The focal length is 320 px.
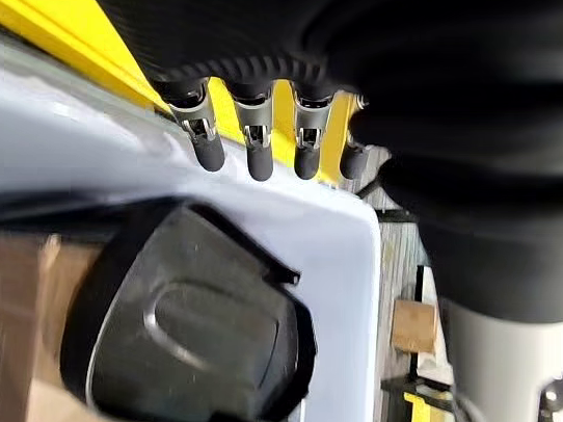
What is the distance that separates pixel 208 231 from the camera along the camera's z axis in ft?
0.751

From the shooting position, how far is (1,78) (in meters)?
0.098

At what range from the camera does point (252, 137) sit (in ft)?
0.474

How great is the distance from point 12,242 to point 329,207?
211 millimetres

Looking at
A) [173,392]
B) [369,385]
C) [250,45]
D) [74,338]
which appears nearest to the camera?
[250,45]

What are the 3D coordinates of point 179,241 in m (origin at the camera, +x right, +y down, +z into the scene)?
(-0.068, 0.021, 0.215)

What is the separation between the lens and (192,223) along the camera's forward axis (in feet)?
0.714

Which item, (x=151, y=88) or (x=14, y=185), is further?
(x=151, y=88)

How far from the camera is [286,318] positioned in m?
0.332

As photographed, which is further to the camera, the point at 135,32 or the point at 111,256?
the point at 111,256

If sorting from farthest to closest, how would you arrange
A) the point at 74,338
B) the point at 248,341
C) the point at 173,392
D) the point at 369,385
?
the point at 369,385 > the point at 248,341 > the point at 173,392 > the point at 74,338

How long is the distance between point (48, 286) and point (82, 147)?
8.0 centimetres

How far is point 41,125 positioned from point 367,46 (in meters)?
0.110

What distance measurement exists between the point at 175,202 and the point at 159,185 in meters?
0.012

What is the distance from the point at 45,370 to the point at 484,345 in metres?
0.194

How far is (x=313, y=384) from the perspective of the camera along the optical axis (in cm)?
37.0

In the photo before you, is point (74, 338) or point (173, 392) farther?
point (173, 392)

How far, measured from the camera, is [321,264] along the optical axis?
384mm

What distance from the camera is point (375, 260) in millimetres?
358

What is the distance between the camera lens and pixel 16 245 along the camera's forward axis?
175mm

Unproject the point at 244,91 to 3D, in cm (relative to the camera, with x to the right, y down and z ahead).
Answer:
(-1.3, -4.1, 11.7)

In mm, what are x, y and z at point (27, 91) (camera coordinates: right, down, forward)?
(-78, -36, 103)

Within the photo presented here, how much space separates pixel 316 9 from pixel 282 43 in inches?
0.47
